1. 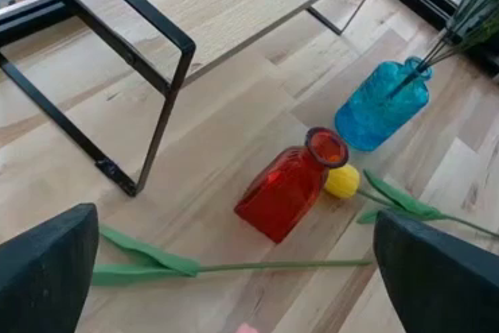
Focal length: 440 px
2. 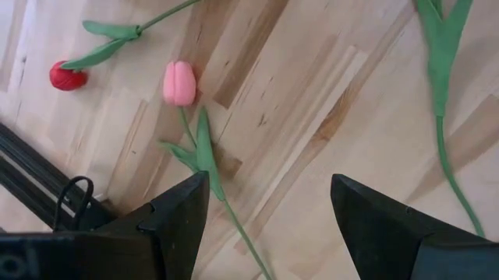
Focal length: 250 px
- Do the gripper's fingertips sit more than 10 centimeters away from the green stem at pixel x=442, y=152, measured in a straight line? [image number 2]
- Yes
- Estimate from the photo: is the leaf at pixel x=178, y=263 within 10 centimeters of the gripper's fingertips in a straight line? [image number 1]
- No
